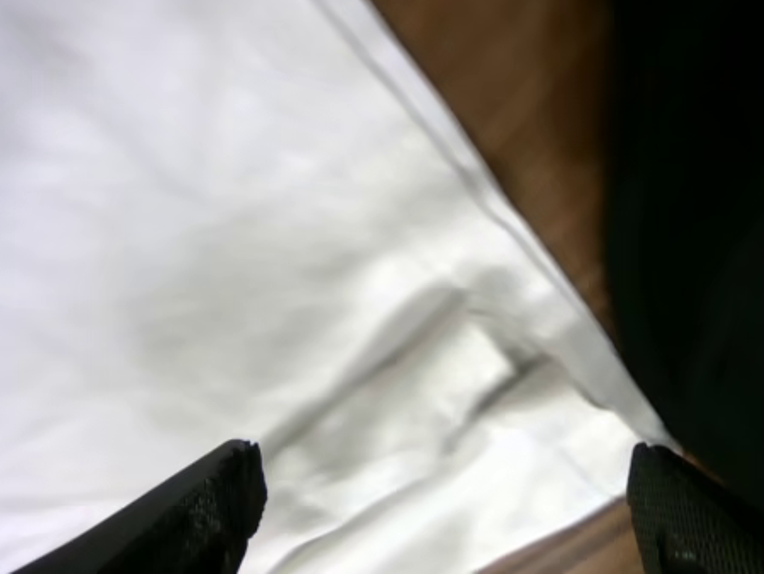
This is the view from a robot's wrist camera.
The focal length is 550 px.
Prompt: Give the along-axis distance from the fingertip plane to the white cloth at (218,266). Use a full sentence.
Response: Counting only the direction the gripper points, the white cloth at (218,266) is ahead of the jaw tips by 85 mm.

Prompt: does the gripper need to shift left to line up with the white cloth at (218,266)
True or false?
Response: True.

